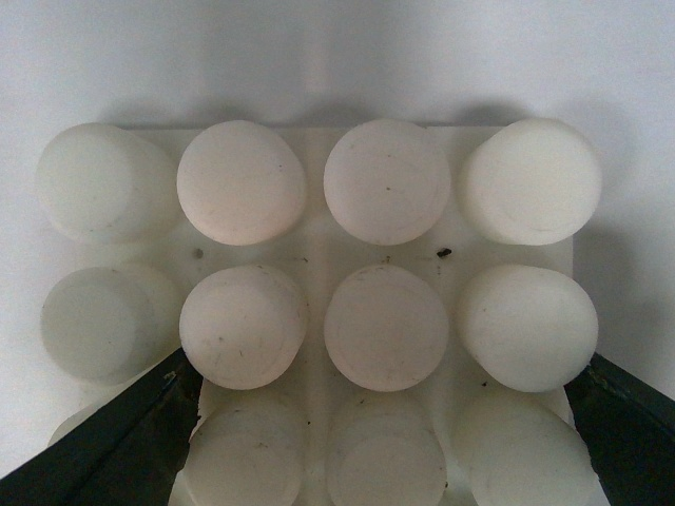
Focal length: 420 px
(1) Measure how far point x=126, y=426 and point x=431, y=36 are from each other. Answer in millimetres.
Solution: 108 millimetres
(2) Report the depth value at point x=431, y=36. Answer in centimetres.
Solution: 10.4 centimetres
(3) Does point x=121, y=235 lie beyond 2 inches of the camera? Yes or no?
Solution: yes
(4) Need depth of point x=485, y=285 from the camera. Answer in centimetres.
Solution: 8.6 centimetres
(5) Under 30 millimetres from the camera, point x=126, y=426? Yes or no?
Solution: no
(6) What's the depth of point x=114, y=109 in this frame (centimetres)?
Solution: 10.9 centimetres
